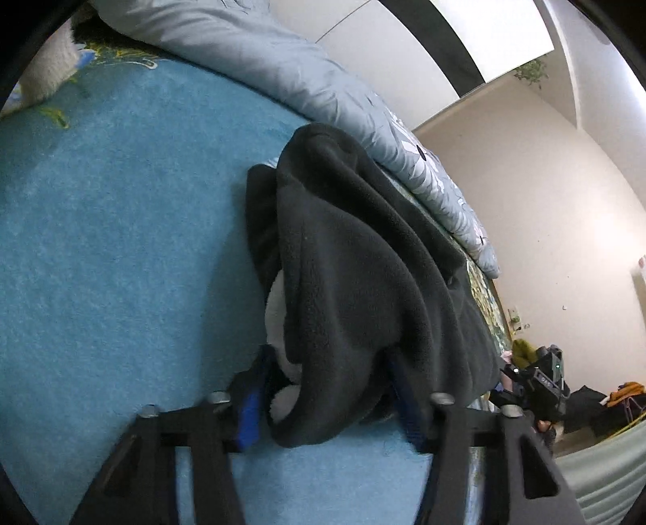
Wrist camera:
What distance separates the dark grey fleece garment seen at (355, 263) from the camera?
11.4 centimeters

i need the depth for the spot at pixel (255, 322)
14.2 centimeters

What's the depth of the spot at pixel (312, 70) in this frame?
31.0 centimeters

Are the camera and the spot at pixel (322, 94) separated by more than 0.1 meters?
yep

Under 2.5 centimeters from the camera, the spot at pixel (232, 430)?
nope

